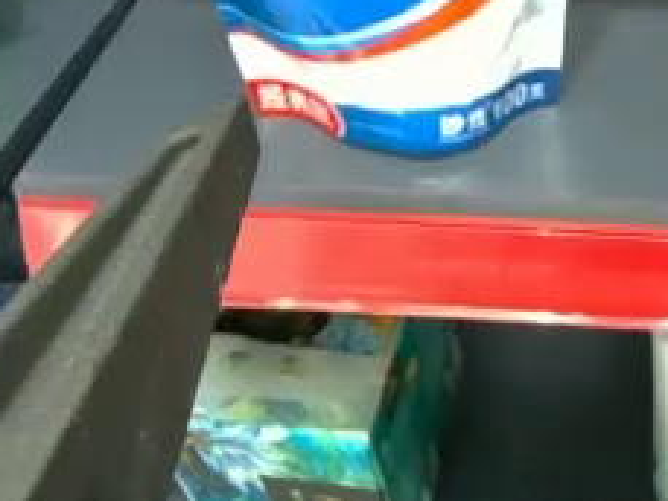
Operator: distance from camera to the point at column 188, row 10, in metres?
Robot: About 0.449 metres
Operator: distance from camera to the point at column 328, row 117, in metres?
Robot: About 0.363 metres
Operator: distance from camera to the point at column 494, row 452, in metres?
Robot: About 0.694 metres
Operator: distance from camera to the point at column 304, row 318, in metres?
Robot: About 0.570 metres
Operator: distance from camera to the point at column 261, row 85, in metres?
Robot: About 0.377 metres
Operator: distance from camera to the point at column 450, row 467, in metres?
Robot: About 0.693 metres
